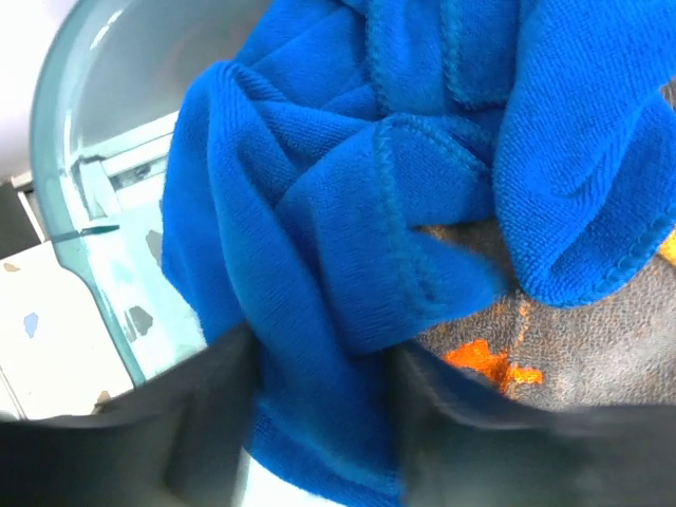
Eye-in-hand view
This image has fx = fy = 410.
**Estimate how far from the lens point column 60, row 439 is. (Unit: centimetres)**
Its depth is about 4.1 centimetres.

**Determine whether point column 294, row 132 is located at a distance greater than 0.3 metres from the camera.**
no

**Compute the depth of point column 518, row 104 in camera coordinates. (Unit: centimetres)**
Roughly 10.9 centimetres.

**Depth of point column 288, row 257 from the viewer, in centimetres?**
Point column 288, row 257 sits about 11.3 centimetres away.

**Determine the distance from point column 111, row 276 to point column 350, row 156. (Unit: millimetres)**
It's about 181 millimetres.

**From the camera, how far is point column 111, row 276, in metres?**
I'd say 0.230 metres.

